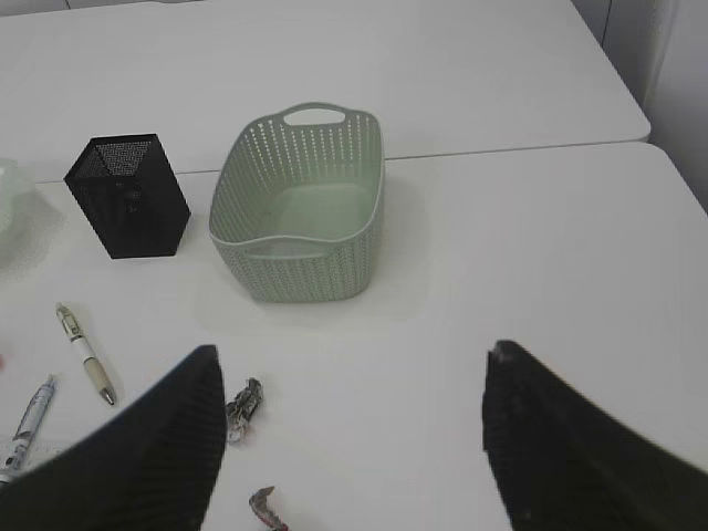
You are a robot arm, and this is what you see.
In the pointing direction, the distance still to close between the jaws and the paper at (243, 407) is 0.239 meters.
The up/down move of the end effector in its own frame that lines it up with the paper at (243, 407) is 0.220 meters down.
The paper at (243, 407) lies to the gripper's left.
